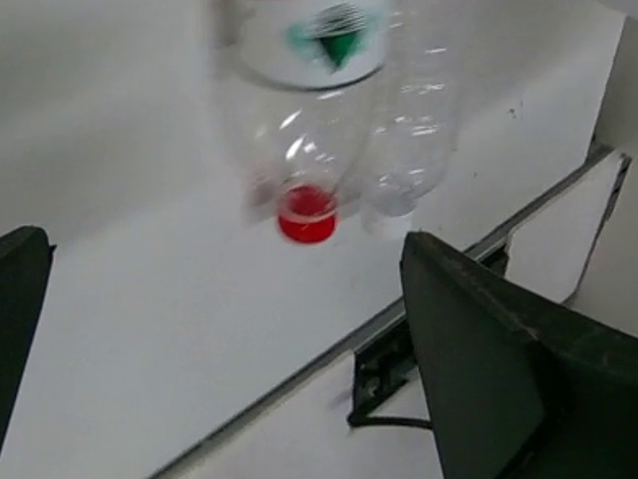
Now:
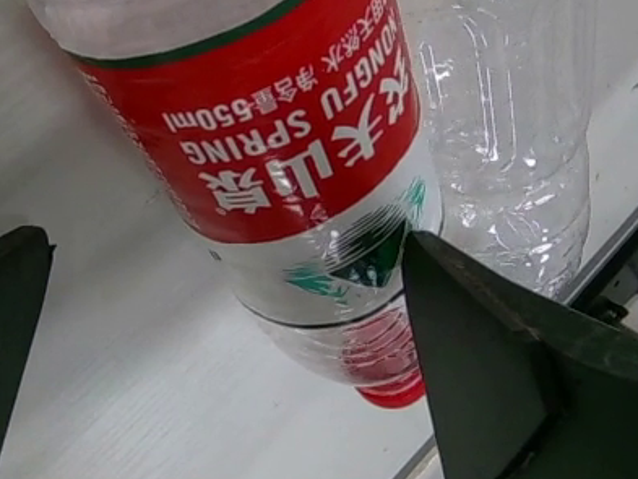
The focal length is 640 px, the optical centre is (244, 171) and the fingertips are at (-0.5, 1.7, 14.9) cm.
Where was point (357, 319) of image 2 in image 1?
[310, 89]
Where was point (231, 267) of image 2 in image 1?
[250, 22]
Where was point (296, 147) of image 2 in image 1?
out of view
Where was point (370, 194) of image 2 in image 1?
out of view
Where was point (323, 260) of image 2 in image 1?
[307, 25]
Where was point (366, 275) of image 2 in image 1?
[326, 53]
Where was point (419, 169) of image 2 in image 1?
[378, 5]
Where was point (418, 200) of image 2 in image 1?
[371, 25]
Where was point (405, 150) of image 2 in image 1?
out of view
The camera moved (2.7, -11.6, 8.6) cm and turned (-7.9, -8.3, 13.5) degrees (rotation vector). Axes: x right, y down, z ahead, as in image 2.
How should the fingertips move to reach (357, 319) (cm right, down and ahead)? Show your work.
In image 1: (310, 89)
Lens distortion: small
With the camera's turn undone = (310, 89) rotated by (7.9, 8.3, -13.5) degrees = (375, -31)
Shift in y = -31 − 319 = -350 px
Pixels from centre = -31 − 171 = -202 px
Depth = (focal length × move down − pixels from centre × move ahead) / shift = (640 × (-11.6) − (-202) × 8.6) / (-350) = (-7424 − (-1737.2)) / (-350) = -5686.8 / (-350) = 16.2 cm
Right of the camera = (x − centre x) × depth / focal length = (357 − 244) × 16.2 / 640 = 2.9 cm
Down from the camera = (y − centre y) × depth / focal length = (319 − 171) × 16.2 / 640 = 3.7 cm
From the fingertips = (right, down, depth) − fingertips = (2.9, 3.7, 16.2) − (-0.5, 1.7, 14.9) = (3.4, 2.0, 1.3) cm
Is that point where the fingertips would close? no
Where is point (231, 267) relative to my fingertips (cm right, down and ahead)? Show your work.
In image 1: (250, 22)
Lens distortion: small
With the camera's turn undone = (250, 22) rotated by (7.9, 8.3, -13.5) degrees = (297, -84)
Shift in y = -84 − 267 = -351 px
Pixels from centre = -84 − 171 = -255 px
Depth = (focal length × move down − pixels from centre × move ahead) / shift = (640 × (-11.6) − (-255) × 8.6) / (-351) = (-7424 − (-2193)) / (-351) = -5231 / (-351) = 14.9 cm
Right of the camera = (x − centre x) × depth / focal length = (231 − 244) × 14.9 / 640 = -0.3 cm
Down from the camera = (y − centre y) × depth / focal length = (267 − 171) × 14.9 / 640 = 2.2 cm
From the fingertips = (right, down, depth) − fingertips = (-0.3, 2.2, 14.9) − (-0.5, 1.7, 14.9) = (0.2, 0.5, 0.0) cm
Is that point where the fingertips would close? yes
